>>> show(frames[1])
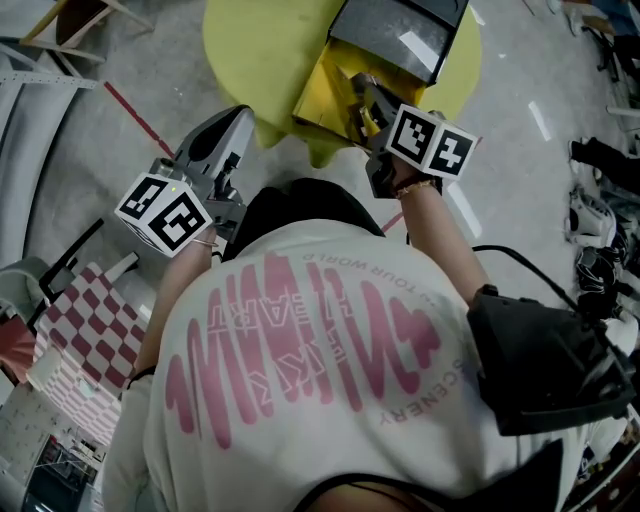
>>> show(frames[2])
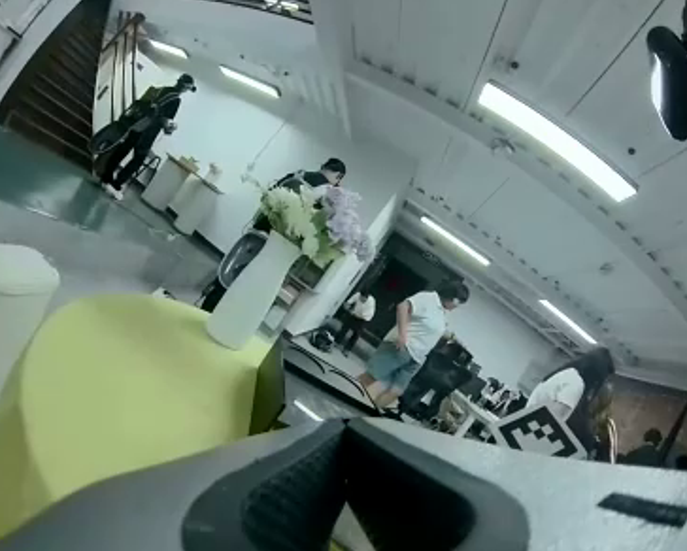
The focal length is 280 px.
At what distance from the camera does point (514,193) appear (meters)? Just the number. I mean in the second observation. 2.91
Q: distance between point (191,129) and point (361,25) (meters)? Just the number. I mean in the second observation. 3.21
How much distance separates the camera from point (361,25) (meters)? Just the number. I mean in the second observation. 2.14
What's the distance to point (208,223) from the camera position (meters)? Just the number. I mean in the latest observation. 3.82
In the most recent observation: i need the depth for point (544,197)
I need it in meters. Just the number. 2.59
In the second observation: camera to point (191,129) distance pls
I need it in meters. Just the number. 4.01
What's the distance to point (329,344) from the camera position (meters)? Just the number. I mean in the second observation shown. 4.37
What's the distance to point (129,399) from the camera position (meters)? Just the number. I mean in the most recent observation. 0.25
